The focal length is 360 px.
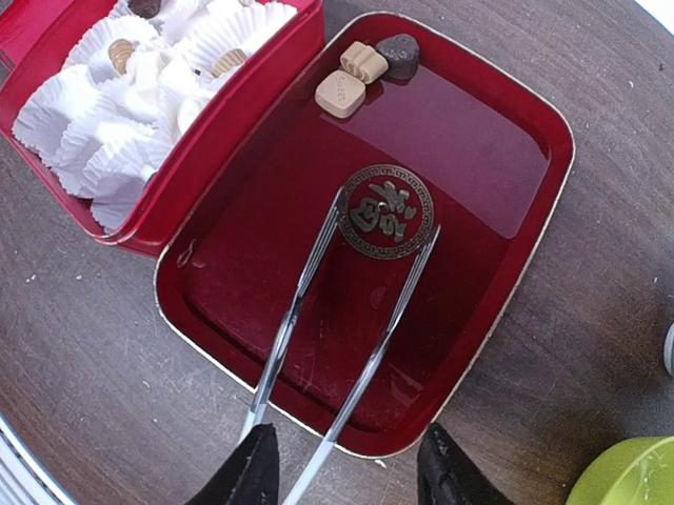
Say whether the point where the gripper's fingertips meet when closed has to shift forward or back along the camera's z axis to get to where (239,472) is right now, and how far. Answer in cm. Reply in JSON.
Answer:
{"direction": "back", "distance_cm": 2.6}

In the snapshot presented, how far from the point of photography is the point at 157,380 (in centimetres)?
18.6

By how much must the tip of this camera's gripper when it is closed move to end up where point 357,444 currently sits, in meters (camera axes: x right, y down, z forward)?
(0.006, 0.046, 0.075)

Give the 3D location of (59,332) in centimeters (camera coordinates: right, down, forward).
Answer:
(-19.6, 5.7, 18.9)

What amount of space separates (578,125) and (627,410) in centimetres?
21.0

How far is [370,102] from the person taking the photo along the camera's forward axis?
0.21 meters

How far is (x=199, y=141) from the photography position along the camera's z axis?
156 millimetres

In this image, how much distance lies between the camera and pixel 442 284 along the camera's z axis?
193 millimetres

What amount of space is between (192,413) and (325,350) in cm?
9.0

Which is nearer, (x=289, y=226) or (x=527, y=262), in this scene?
(x=527, y=262)

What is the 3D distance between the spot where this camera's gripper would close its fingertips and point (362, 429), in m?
0.10

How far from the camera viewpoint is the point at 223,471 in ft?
0.22

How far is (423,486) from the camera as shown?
8.4 centimetres

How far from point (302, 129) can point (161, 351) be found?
0.16m

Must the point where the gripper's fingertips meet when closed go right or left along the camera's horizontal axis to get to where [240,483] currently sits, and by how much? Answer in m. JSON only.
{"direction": "left", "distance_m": 0.023}

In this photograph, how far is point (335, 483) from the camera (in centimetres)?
17.7

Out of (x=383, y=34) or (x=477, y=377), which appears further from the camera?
(x=383, y=34)

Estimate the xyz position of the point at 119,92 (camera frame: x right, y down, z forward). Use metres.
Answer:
(-0.150, -0.107, 0.192)

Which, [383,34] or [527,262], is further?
[383,34]

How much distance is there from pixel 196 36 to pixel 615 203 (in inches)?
12.29

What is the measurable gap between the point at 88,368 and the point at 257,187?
165 millimetres

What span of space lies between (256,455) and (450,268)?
0.15 meters

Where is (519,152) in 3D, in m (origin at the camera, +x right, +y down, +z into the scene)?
(0.114, -0.063, 0.206)

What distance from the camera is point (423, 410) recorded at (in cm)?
17.3

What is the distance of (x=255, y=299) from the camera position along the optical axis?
19.1cm
